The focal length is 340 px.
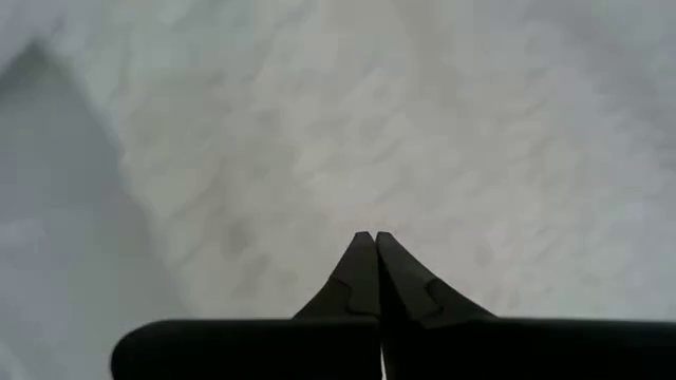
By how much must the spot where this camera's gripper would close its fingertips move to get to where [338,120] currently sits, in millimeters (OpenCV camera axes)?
(-12, -53, 59)

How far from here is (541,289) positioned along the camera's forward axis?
0.656ft

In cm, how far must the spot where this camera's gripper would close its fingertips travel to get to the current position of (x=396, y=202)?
7.3

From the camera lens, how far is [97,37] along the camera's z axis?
0.492ft

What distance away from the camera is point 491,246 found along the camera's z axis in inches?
7.49

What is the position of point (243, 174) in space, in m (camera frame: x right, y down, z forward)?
(-0.048, -0.008, 0.168)

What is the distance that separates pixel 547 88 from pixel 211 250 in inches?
7.52

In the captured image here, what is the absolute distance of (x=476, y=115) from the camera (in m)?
0.174

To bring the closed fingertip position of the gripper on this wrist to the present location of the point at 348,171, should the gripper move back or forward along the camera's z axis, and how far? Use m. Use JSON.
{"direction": "forward", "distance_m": 0.064}

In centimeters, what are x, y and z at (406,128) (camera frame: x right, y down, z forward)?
(3.3, -3.2, 17.1)

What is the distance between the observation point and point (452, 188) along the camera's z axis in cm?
18.0

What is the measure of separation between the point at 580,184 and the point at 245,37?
191 millimetres

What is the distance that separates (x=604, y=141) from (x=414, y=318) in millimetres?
187

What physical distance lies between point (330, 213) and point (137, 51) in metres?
0.116

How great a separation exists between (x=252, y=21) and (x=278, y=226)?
0.097m

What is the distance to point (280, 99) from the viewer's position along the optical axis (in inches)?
6.41

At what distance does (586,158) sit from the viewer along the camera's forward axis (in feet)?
0.609

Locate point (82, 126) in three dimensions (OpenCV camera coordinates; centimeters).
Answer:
(-11.8, -3.0, 15.6)

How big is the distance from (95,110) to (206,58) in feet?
0.184

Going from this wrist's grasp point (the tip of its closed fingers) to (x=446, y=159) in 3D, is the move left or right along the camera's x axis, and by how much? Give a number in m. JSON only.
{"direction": "right", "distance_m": 0.044}

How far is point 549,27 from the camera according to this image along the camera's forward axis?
0.169m

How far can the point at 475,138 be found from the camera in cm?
17.6
